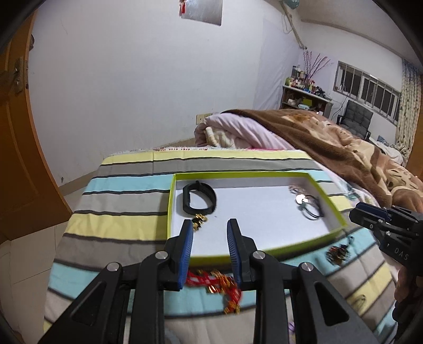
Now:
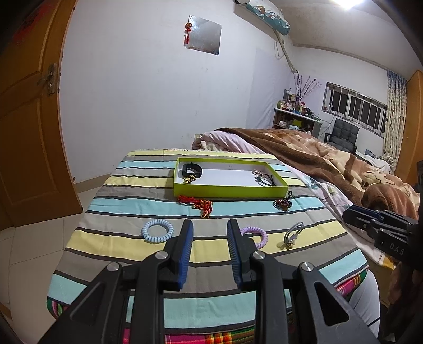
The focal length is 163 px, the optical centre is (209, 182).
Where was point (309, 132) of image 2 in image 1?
[321, 113]
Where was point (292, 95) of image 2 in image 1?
[300, 72]
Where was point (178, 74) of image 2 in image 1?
[173, 47]
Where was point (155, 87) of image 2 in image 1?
[147, 64]
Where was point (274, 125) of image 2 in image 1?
[282, 103]
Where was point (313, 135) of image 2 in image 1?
[325, 116]
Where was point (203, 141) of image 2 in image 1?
[208, 128]
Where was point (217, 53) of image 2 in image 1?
[219, 23]
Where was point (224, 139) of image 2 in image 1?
[237, 126]
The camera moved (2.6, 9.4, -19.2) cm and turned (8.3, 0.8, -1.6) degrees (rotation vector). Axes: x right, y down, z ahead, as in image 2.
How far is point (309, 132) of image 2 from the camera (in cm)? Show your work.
Match in image 1: (321, 113)
Lens distortion: too large to triangulate
Estimated depth ≈ 199.3 cm
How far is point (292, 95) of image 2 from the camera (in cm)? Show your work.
Match in image 1: (300, 72)
Lens distortion: too large to triangulate
Estimated depth ≈ 224.0 cm
